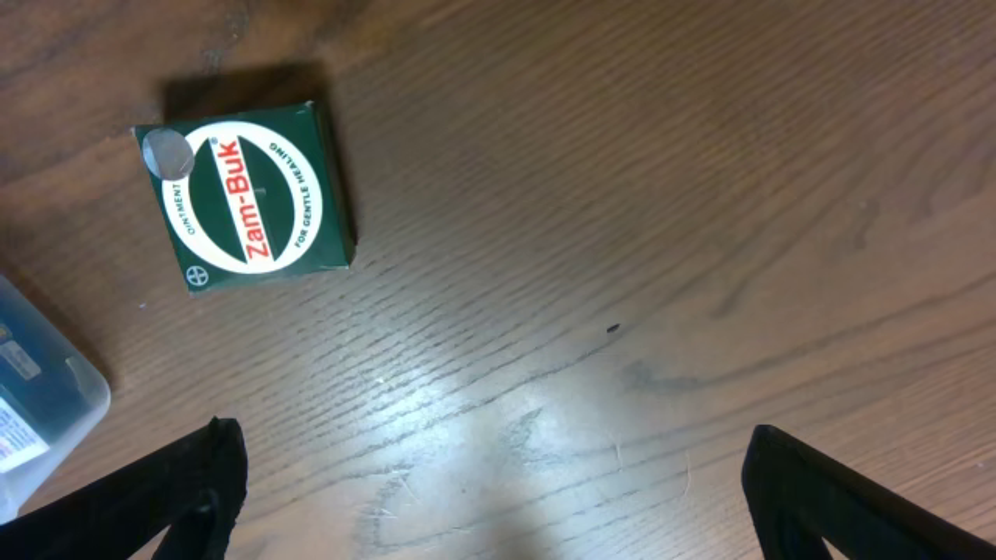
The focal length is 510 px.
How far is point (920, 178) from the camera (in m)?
0.242
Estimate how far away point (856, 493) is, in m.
0.068
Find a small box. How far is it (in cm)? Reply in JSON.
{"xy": [254, 210], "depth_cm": 18.3}
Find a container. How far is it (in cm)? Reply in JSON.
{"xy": [53, 388], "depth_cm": 20.3}
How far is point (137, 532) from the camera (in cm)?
6.8
